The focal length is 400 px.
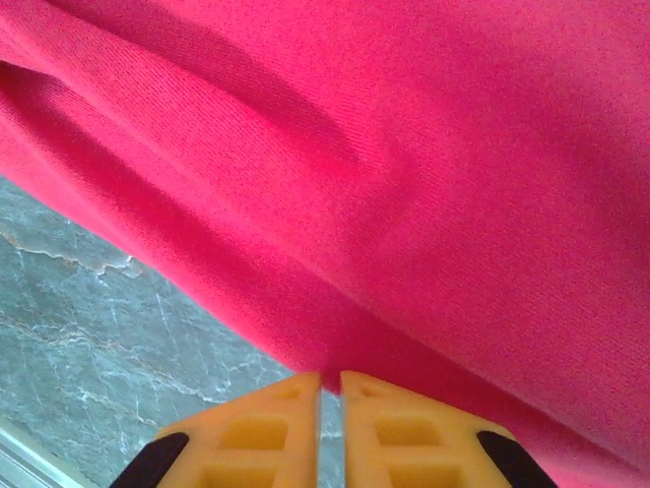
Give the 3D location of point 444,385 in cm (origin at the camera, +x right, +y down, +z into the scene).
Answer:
(2.5, 3.2, 8.7)

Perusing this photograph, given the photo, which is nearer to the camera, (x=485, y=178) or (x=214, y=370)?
(x=485, y=178)

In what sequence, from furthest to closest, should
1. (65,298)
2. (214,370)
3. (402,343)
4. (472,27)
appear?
(65,298) > (214,370) > (402,343) > (472,27)

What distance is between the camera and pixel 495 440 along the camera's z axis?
0.06 m

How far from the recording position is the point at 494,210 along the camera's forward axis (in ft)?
0.24

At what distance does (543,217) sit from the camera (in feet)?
0.23

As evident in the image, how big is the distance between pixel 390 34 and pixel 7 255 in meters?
0.16

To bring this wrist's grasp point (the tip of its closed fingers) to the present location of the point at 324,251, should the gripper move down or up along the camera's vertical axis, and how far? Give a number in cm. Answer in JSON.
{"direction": "up", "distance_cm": 3.3}

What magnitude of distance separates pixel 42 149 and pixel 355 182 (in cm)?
8.1

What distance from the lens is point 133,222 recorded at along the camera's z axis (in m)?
0.10

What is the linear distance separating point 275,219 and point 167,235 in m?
0.03

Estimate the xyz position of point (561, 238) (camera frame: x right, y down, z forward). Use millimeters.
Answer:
(42, 0, 71)

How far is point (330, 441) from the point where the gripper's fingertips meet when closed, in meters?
0.04

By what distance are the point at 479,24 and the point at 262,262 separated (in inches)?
2.52

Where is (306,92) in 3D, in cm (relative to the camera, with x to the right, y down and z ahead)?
(-0.5, -2.9, 7.8)

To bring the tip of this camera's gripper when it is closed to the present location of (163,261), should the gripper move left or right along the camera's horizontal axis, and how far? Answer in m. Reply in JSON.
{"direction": "left", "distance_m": 0.042}

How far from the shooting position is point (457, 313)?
3.09 inches

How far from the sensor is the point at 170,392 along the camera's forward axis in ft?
0.46

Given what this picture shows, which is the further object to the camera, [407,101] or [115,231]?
[115,231]

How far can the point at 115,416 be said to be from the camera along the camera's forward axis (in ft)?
0.52

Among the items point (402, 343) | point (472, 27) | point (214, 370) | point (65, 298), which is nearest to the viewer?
point (472, 27)

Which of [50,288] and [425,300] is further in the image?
[50,288]

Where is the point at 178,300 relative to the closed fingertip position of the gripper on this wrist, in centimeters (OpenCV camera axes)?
(-4.7, -1.7, 2.9)

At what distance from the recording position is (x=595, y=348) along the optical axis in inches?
2.88

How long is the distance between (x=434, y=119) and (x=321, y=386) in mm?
62

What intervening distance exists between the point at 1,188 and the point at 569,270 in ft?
0.58

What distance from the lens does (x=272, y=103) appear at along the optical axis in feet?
0.26
